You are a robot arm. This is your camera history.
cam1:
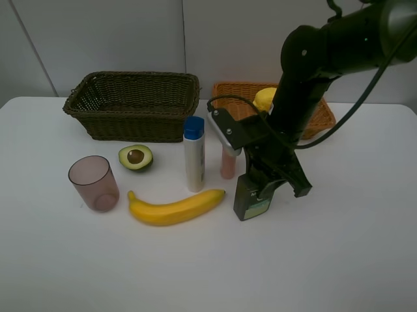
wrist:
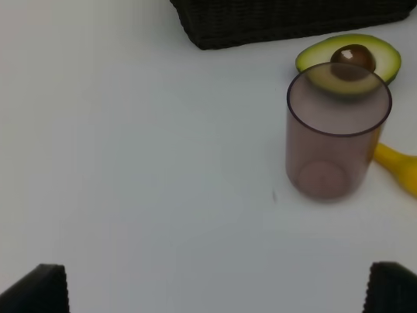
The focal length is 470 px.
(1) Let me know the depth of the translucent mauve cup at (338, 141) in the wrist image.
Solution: Maybe 11.8 inches.
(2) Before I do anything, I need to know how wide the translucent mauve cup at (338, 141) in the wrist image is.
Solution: Somewhere near 2.4 inches.
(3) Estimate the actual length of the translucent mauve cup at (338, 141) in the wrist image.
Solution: 4.1 inches, roughly.
